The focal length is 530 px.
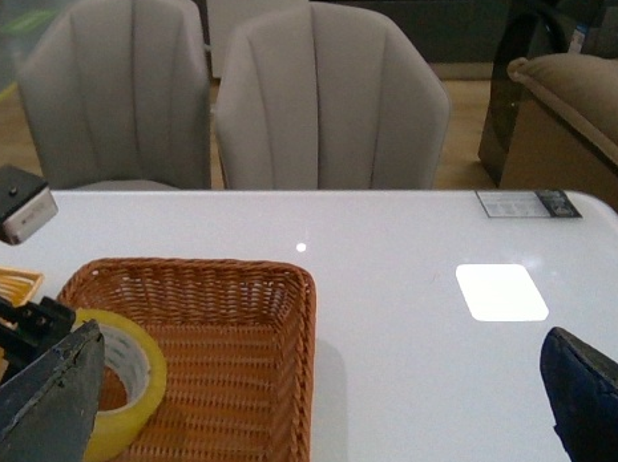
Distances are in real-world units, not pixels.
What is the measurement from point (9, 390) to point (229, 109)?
90.4 cm

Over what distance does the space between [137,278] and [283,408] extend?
0.209m

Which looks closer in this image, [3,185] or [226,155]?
[3,185]

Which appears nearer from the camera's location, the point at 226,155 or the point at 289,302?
the point at 289,302

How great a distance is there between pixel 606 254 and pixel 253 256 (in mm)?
474

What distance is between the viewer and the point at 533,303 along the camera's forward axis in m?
0.643

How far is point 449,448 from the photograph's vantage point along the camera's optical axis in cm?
46.8

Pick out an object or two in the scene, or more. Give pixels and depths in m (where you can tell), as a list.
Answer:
- basket (254, 283): 0.537 m
- tape (125, 400)

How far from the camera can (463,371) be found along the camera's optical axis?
21.26 inches

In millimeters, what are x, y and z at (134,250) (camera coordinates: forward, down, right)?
(677, 25, -227)

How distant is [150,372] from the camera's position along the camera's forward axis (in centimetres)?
43.4

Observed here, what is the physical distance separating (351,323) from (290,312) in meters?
0.082

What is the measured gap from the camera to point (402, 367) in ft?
1.748

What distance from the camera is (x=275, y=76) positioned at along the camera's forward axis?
1000mm

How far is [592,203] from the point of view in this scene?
2.733 feet

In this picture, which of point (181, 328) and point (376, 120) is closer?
point (181, 328)

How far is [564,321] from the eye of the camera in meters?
0.617

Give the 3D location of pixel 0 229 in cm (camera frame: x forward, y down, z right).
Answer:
(29.3, -0.1, -17.7)
